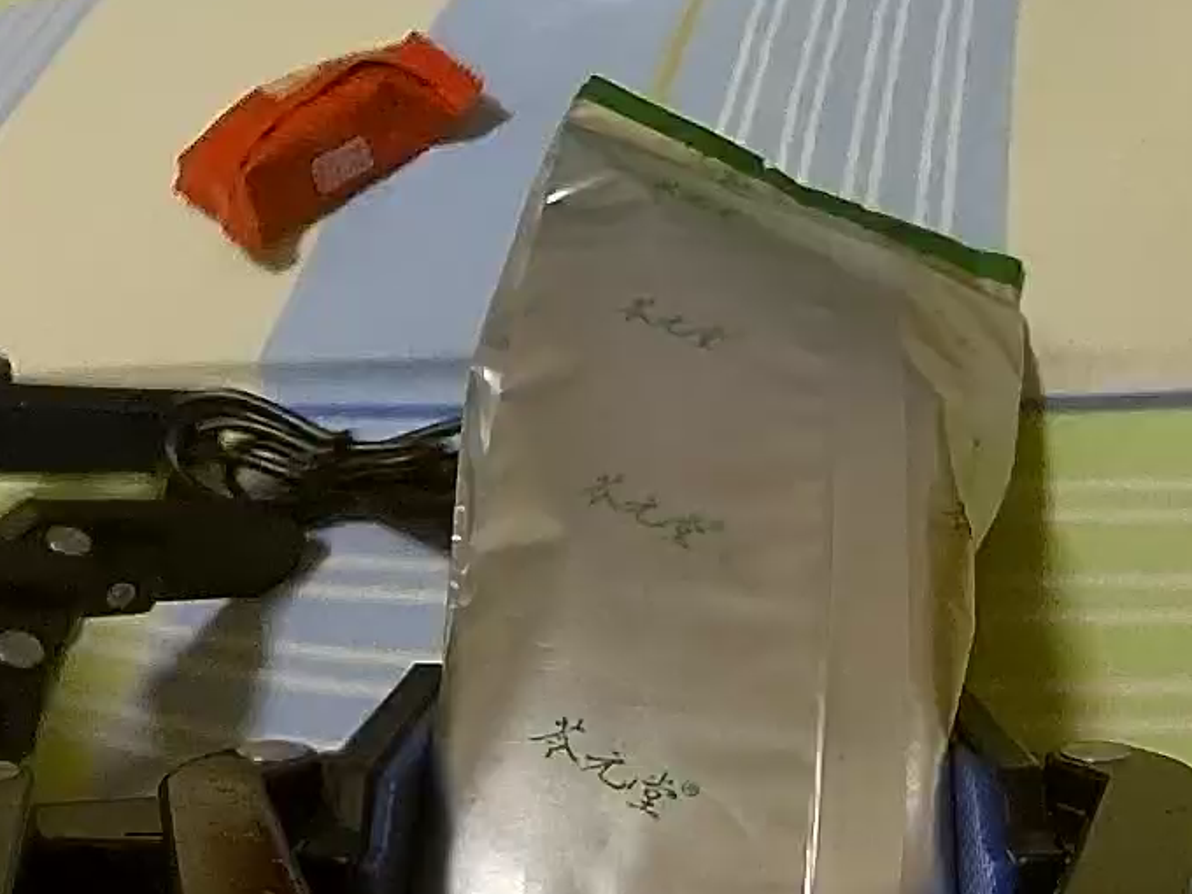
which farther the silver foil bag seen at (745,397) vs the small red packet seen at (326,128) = small red packet
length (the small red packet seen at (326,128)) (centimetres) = 6.3
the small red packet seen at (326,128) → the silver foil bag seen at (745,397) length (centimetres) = 17.1
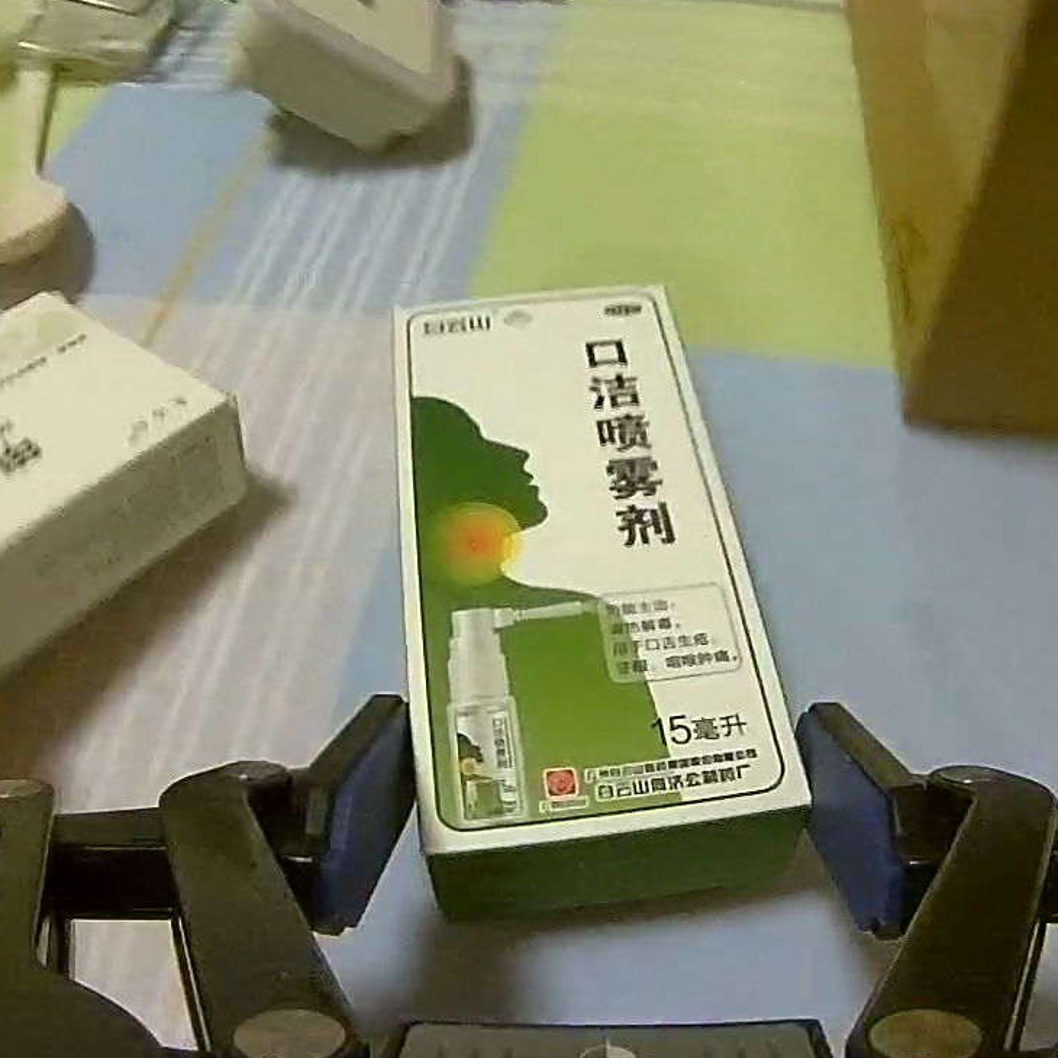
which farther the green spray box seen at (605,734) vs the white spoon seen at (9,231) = white spoon
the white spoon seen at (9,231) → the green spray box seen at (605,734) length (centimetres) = 21.4
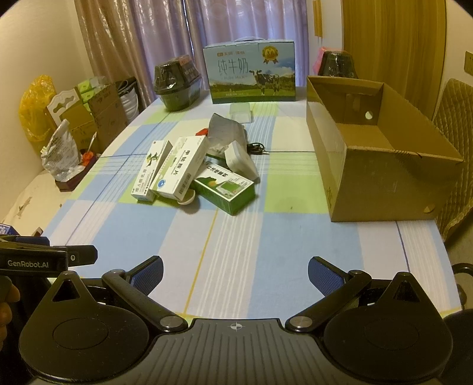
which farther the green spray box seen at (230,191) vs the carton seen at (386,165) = green spray box
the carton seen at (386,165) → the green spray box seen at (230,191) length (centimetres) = 22.6
